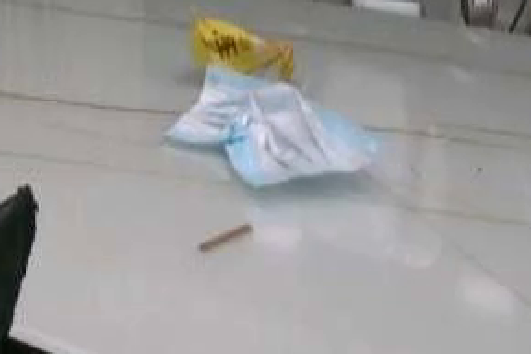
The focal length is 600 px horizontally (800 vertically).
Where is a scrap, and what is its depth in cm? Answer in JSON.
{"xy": [235, 43], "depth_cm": 50.3}
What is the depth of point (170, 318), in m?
0.25
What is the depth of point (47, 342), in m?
0.23
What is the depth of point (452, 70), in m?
0.63
